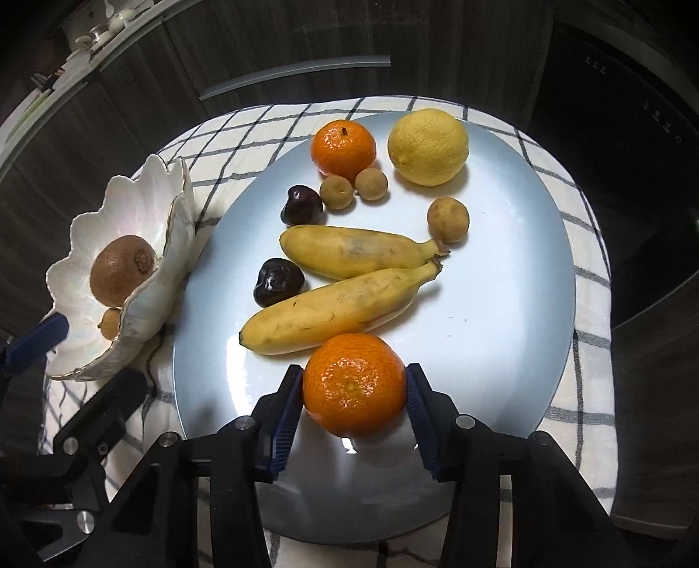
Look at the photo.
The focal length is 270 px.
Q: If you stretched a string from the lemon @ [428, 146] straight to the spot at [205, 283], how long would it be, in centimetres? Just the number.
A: 16
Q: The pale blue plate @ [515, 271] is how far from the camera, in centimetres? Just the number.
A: 14
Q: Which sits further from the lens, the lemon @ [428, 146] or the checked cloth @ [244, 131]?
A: checked cloth
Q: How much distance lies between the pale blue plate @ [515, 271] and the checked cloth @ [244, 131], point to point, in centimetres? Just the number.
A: 32
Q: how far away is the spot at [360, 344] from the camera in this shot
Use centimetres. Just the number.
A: 11
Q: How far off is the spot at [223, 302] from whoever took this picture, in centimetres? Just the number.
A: 15
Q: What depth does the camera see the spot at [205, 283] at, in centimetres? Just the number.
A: 15
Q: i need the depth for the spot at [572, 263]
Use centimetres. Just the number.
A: 12
